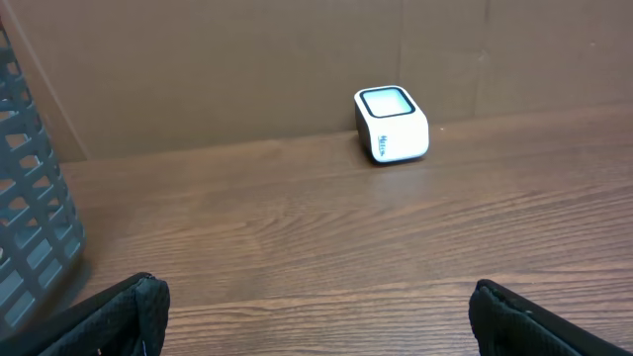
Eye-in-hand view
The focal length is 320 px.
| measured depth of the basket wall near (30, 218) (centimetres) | 26.1 |
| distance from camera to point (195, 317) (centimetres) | 29.0 |
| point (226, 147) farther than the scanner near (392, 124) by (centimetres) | 14.2 |
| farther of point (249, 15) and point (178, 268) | point (249, 15) |
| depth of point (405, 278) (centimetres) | 30.5 |
